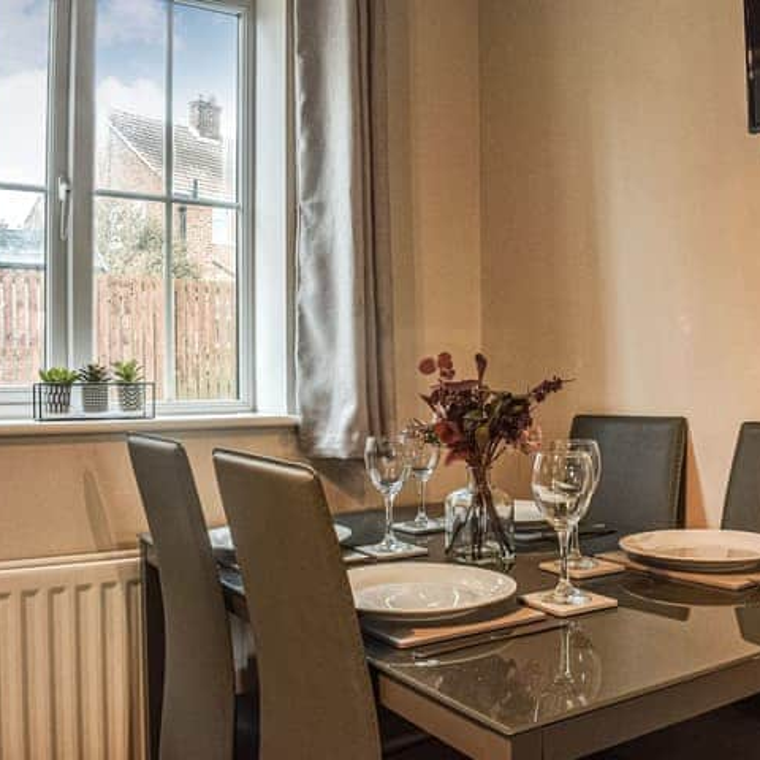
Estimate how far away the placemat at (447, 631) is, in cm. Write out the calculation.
Edges: (383, 639), (547, 616)
Physical span ≈ 22.3 cm
Span in the image = √((547 - 383)² + (639 - 616)²) = 166 px
Focal length ≈ 880 px
Depth = focal length × physical span / span in the image = 880 × 22.3 / 166 = 118.2 cm
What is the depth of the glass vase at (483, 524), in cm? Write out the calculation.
Edges: (471, 468), (471, 563)
Physical span ≈ 17.4 cm
Span in the image = 563 - 468 = 95 px
Depth = focal length × physical span / span in the image = 880 × 17.4 / 95 = 161.2 cm
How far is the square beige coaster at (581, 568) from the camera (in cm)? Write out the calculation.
Edges: (539, 569), (624, 566)
Physical span ≈ 14.5 cm
Span in the image = √((624 - 539)² + (569 - 566)²) = 85 px
Depth = focal length × physical span / span in the image = 880 × 14.5 / 85 = 150.1 cm
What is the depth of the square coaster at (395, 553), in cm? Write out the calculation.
Edges: (355, 552), (427, 552)
Physical span ≈ 13.9 cm
Span in the image = 427 - 355 = 72 px
Depth = focal length × physical span / span in the image = 880 × 13.9 / 72 = 169.9 cm
